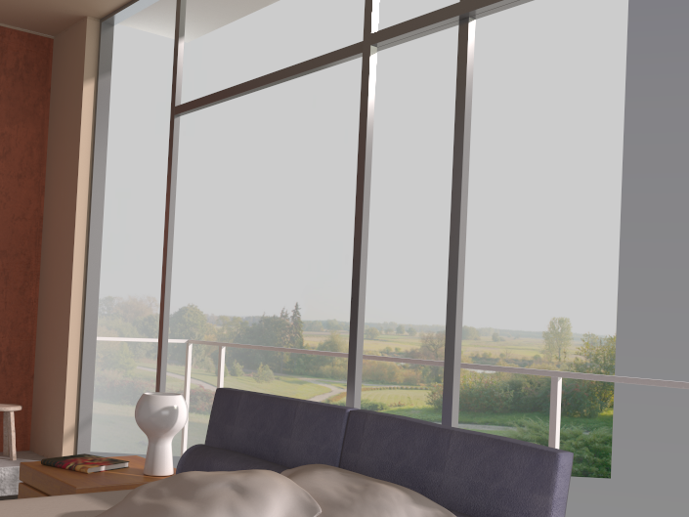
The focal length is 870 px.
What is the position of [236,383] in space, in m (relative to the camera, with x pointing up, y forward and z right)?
(-3.24, 22.25, -2.78)

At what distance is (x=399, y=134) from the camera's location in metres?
22.8

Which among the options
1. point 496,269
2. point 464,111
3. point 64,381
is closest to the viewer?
point 464,111

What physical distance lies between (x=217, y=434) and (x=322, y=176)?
19509mm

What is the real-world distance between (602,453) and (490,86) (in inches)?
390

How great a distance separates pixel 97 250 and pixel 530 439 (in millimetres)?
18358

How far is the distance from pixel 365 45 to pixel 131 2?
2.35 m

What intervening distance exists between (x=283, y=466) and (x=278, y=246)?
19731mm

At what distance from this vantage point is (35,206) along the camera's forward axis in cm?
596

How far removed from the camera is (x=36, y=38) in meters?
6.01

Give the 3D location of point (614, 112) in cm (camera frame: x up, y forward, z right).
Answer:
(376, 2284, 698)

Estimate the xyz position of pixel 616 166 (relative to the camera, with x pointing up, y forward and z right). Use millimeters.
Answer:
(2363, 22731, 7015)

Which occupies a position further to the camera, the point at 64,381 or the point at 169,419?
the point at 64,381

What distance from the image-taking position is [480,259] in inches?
887

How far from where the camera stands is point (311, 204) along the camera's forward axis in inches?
891

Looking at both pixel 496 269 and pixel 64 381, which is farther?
pixel 496 269

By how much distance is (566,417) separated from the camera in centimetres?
2222

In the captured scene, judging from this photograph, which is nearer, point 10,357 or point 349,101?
point 10,357

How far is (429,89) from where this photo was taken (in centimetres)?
2287

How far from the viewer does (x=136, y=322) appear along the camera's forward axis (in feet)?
73.4

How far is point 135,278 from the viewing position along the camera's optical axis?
22.5m

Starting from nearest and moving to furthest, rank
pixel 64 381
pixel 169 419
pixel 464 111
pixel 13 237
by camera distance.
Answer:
pixel 464 111, pixel 169 419, pixel 64 381, pixel 13 237

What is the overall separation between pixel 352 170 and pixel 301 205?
1608 mm
